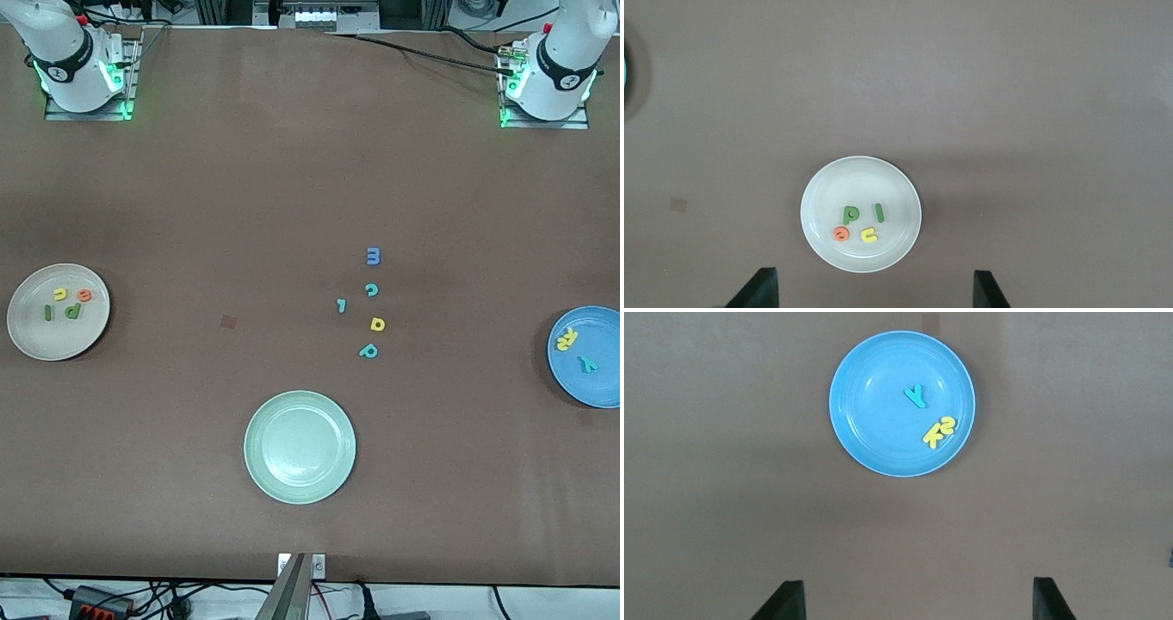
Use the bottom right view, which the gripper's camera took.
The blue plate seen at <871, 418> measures 20 centimetres across.
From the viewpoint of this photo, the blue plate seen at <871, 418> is 54 centimetres away.
